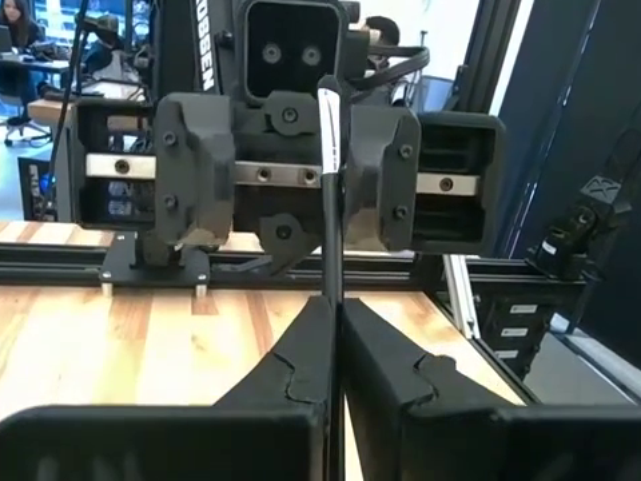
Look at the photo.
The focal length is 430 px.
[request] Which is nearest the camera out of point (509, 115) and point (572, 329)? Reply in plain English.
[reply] Point (572, 329) is closest.
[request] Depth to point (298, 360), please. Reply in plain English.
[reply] I'd estimate 0.07m.
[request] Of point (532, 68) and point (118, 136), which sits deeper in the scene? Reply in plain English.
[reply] Point (532, 68).
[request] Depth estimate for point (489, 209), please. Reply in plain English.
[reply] 0.20m, roughly.
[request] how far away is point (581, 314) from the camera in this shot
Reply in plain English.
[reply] 2.26m.
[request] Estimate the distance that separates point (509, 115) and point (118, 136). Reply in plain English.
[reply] It comes to 2.89m.
